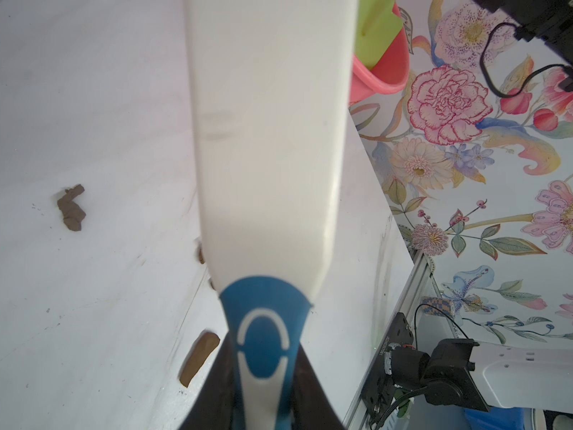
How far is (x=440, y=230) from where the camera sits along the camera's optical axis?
2.151 ft

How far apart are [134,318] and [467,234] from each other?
0.702m

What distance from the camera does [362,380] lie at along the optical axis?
44.5 centimetres

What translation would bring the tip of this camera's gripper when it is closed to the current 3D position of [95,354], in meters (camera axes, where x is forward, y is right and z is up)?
(0.106, -0.162, -0.069)

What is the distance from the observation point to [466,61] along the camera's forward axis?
0.487 meters

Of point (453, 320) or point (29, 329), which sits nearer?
point (29, 329)

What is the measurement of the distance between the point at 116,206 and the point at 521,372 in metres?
0.527

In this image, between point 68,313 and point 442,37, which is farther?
point 442,37

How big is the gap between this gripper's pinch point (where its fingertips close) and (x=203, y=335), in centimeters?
20.9

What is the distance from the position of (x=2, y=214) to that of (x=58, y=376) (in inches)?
5.28

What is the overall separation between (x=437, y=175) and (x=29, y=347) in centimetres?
72.5

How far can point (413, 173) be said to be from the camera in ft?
2.065

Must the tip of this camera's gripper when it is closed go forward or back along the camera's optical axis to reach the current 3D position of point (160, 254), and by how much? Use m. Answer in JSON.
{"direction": "forward", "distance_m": 0.156}

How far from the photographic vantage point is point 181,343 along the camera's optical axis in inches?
9.93

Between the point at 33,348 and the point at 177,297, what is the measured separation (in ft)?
0.384

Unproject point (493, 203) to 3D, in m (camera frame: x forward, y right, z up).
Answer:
(0.566, 0.437, 0.024)

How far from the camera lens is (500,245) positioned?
1.951ft

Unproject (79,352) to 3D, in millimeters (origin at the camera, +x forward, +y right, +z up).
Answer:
(194, -181, -112)

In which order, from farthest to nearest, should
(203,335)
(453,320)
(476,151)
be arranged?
(453,320)
(476,151)
(203,335)

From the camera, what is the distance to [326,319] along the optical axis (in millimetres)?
409

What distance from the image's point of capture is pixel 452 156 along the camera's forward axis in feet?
1.865

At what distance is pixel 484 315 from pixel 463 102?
0.510 meters

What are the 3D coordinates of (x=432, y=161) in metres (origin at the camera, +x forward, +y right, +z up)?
(0.596, 0.333, 0.117)

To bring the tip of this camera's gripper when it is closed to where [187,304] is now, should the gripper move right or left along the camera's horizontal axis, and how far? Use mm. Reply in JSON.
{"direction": "left", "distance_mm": 102}

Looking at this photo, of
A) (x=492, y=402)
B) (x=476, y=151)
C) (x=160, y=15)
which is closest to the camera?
(x=160, y=15)

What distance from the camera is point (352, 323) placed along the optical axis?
1.486ft

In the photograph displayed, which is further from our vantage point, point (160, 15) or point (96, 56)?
point (160, 15)
